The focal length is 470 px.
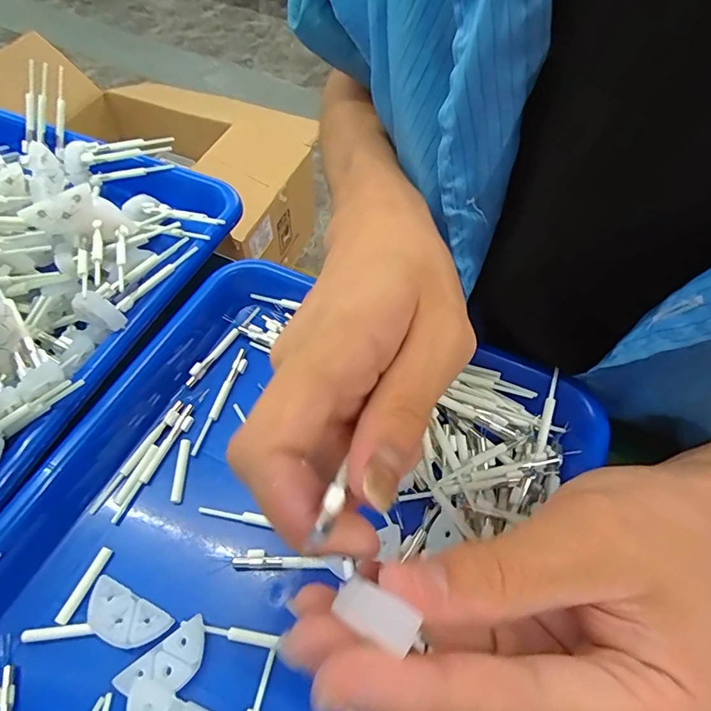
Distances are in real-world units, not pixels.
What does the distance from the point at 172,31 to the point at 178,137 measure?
97.4 cm

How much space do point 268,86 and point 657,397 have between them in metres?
1.84

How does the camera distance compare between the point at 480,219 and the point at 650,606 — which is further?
the point at 480,219

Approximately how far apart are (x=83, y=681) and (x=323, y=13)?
0.36 metres

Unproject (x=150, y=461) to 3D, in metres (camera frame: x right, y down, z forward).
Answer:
(-0.109, 0.056, 0.252)

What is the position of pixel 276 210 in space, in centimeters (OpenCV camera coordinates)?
(-17.4, -31.8, 104.0)

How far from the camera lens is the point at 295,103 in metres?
1.67

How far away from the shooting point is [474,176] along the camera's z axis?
8.02 inches

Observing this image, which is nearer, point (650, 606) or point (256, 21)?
point (650, 606)

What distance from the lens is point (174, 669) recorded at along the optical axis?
0.652ft

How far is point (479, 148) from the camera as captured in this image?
194 millimetres

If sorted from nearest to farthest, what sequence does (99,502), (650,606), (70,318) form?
(650,606)
(99,502)
(70,318)

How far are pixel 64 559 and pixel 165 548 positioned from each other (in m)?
0.05

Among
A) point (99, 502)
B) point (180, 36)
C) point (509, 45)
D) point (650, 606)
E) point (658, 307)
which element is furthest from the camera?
point (180, 36)

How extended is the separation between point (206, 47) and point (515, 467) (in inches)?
82.71

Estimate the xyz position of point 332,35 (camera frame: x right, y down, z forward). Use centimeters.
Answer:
(-1.4, -19.3, 28.6)

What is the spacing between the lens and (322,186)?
1.39 meters

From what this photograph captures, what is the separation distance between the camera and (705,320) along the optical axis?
17.4 centimetres

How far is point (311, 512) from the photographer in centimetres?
13.0

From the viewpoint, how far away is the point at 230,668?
20.5 centimetres

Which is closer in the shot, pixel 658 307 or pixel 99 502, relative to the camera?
pixel 658 307

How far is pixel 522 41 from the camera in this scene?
16.4cm

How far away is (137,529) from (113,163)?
258 mm
